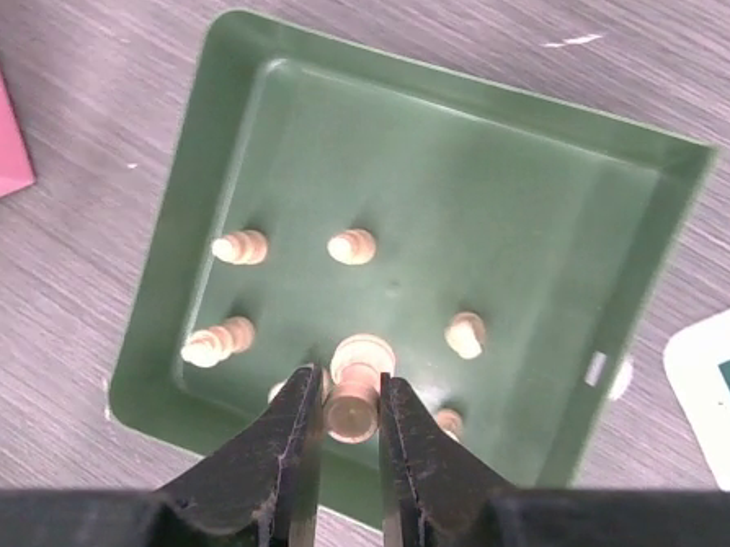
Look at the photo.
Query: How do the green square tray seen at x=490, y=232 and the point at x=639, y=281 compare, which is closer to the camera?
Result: The point at x=639, y=281
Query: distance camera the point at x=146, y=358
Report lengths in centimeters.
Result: 30 centimeters
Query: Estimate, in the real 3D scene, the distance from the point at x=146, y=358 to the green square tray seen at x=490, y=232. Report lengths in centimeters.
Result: 17 centimeters
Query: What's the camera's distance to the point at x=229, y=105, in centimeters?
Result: 29 centimeters
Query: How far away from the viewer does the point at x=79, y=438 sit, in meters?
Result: 0.34 meters
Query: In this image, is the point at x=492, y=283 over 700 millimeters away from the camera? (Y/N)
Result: N
